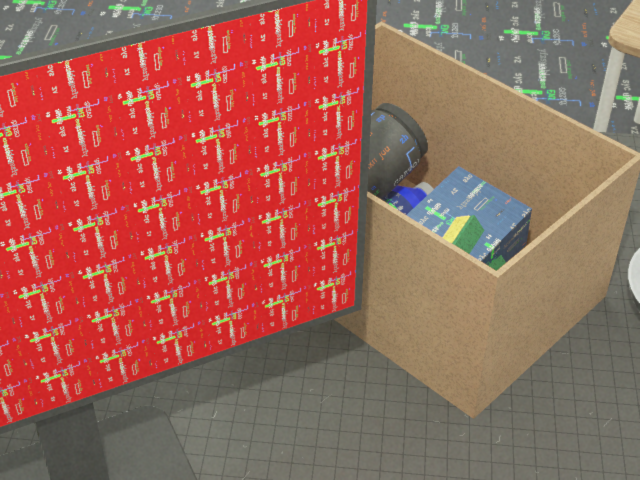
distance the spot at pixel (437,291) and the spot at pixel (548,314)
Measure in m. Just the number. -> 0.16
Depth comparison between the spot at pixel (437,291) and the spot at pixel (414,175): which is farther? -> spot at pixel (414,175)
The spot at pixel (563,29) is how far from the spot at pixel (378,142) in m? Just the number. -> 1.96
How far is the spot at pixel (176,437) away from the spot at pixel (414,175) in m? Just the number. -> 0.51
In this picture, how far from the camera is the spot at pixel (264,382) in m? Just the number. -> 1.23
